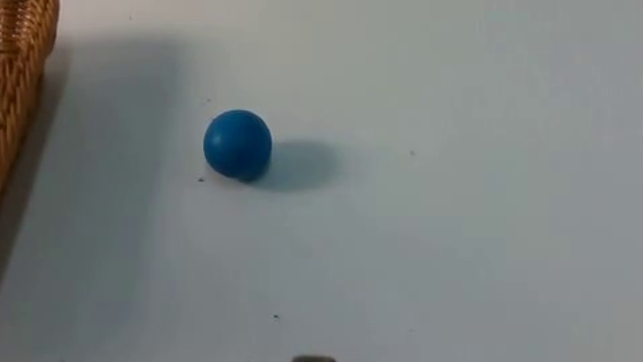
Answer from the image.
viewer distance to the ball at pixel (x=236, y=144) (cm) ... 46
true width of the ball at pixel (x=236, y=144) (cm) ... 4
